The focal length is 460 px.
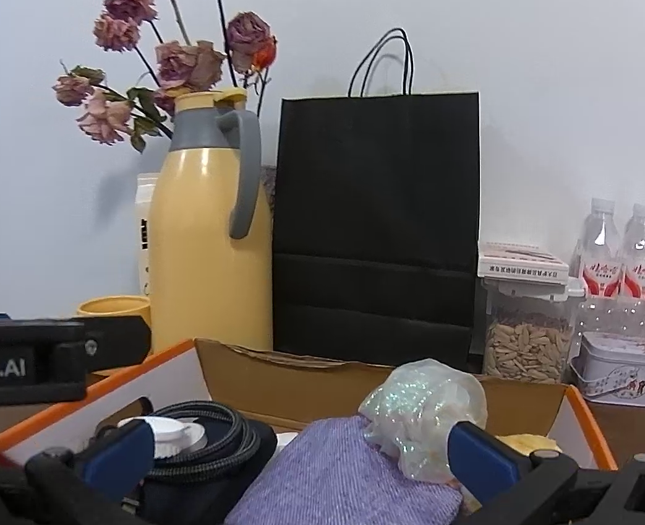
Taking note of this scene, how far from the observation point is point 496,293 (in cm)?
48.1

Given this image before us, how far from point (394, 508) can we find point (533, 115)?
0.537 meters

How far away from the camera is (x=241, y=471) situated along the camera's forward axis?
0.853 ft

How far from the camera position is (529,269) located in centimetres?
43.6

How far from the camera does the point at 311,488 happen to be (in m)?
0.225

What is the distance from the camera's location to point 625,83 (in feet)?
1.617

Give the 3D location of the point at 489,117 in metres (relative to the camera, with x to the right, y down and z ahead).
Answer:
(0.225, -0.200, 0.573)

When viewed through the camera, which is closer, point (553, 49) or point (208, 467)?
point (208, 467)

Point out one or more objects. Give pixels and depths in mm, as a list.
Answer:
- filled orange-edged cardboard box (104, 395): 287 mm

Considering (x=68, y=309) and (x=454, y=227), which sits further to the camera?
(x=68, y=309)

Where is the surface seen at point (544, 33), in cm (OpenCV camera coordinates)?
(30.5, -32.3, 52.5)

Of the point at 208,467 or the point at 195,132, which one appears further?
the point at 195,132

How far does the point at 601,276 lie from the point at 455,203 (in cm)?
21.3

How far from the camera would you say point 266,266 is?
1.634 ft

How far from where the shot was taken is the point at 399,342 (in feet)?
1.745

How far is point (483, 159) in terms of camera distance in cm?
58.4

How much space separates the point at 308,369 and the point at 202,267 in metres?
0.160

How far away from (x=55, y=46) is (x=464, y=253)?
0.963 meters
